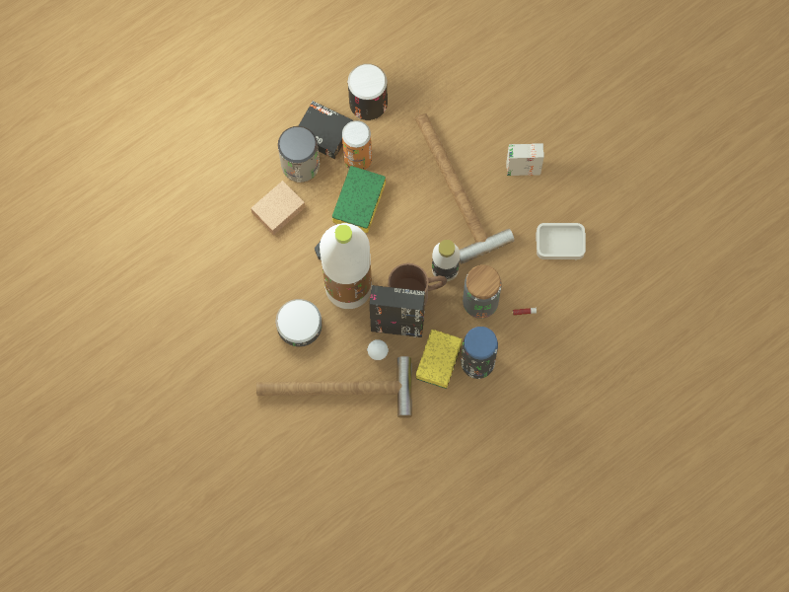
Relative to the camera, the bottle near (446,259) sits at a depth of 3.31 metres.
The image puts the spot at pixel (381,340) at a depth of 3.34 metres.
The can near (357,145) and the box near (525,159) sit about 0.32 metres from each other.
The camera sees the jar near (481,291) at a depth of 3.26 metres.
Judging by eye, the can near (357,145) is 3.35 metres from the camera.
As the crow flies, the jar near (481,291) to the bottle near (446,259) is 0.10 metres.
